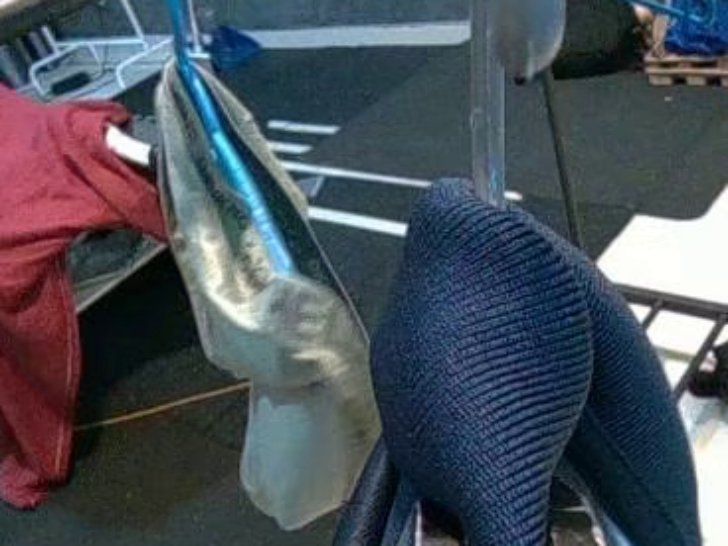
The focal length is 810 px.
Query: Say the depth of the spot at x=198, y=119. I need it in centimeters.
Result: 45.9 cm
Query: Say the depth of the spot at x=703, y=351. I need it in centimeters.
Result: 117.3 cm
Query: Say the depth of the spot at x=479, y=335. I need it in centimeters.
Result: 8.6 cm
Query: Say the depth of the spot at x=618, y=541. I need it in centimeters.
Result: 11.4 cm
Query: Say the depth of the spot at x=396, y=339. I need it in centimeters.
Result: 9.8 cm
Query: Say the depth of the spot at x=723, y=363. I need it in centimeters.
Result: 115.1 cm
